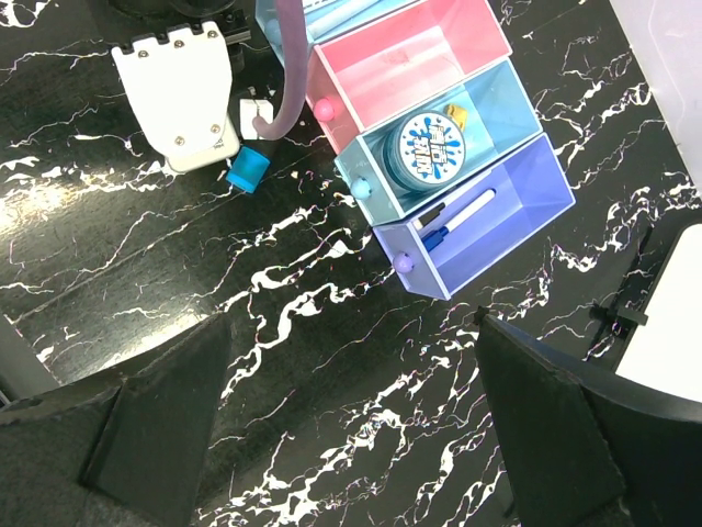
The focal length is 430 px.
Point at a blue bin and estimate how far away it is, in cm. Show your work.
Pixel: (530, 186)
Opposite edges: (398, 271), (565, 177)
Apparent size = √((565 − 398)² + (271 − 177)²) = 192 px
True size ≈ 18.1 cm
Distance from the camera = focal length × true size ÷ apparent size = 430 × 18.1 ÷ 192 = 40.5 cm
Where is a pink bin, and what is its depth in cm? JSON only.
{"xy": [386, 66], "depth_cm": 41.8}
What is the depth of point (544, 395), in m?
0.095
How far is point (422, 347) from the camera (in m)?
0.434
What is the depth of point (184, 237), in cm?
36.8
